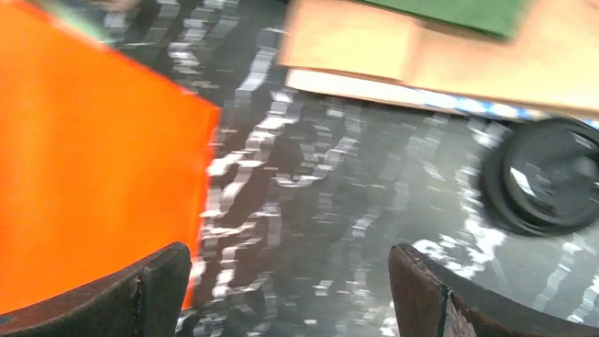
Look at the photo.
For the fingertips to be even with the brown envelope at pixel column 596, row 62, the arm must advance 0.163 m.
In this image, the brown envelope at pixel column 596, row 62 sits on the gripper's right.
The lateral shift required before the jaws line up with the green sheet at pixel column 480, row 5 is 0.137 m right.
